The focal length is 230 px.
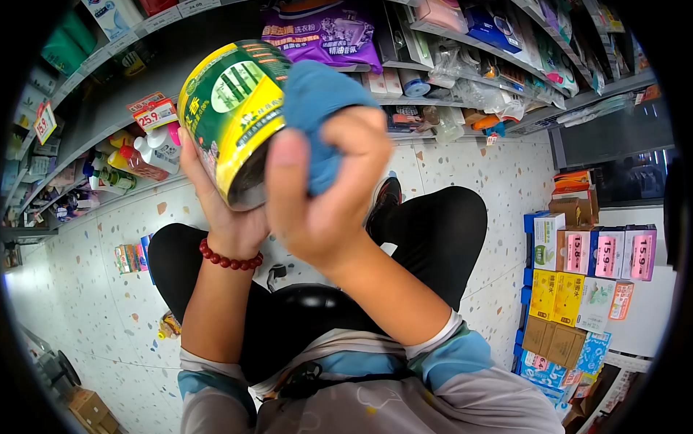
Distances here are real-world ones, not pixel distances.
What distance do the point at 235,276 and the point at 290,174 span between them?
0.564 ft

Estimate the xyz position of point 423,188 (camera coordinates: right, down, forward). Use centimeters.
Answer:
(33.0, -12.3, 92.0)

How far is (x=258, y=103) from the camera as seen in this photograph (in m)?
0.13

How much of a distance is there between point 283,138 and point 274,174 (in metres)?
0.02

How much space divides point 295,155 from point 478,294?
1229 mm

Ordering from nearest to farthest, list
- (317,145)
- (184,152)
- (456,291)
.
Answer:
(317,145)
(184,152)
(456,291)

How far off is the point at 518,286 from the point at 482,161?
2.841ft

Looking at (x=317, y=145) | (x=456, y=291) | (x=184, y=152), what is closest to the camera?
(x=317, y=145)

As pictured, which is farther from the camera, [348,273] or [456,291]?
[456,291]

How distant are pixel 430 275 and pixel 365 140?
0.34 meters

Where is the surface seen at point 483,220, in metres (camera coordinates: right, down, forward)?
(0.260, 0.007, 0.370)

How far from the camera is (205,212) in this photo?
0.20 m

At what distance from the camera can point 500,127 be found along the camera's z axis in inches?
35.02

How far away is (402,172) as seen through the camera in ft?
2.91

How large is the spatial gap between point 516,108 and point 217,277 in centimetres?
100.5

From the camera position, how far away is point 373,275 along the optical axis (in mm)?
210

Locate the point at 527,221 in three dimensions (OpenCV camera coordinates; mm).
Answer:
(1172, 34, 1098)

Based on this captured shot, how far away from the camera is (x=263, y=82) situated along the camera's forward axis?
131mm

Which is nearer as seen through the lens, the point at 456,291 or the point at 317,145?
the point at 317,145

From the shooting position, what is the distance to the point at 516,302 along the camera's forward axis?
1.10m

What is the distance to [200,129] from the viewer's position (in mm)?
138

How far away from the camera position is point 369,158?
110 millimetres
